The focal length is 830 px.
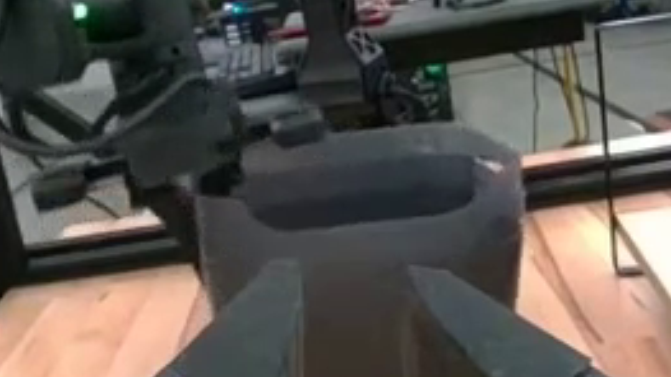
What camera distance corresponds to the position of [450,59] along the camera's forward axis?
111.4 cm

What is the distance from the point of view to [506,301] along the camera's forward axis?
52.2 cm

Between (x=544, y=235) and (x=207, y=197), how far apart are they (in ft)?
1.115

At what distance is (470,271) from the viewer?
0.489 metres

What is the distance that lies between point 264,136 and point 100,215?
480mm

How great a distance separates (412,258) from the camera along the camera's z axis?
47.9cm

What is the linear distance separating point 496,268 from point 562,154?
41.3cm

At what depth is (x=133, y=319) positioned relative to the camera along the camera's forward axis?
68.0 centimetres

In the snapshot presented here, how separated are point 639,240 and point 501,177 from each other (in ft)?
0.425

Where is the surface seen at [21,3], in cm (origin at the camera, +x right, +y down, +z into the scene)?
(-16.3, -9.6, 41.7)

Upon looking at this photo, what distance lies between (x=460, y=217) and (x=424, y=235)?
0.92 inches

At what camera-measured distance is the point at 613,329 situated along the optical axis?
546 millimetres

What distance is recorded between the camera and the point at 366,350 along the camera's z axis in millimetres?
496

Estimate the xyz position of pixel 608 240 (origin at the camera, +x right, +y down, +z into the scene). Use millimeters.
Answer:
(218, 41, 682)

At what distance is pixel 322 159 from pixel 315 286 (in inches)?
3.27

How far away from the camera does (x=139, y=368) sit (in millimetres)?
592

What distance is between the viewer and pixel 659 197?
0.750 meters

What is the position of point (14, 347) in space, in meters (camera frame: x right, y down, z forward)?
(-0.259, 0.128, 0.658)
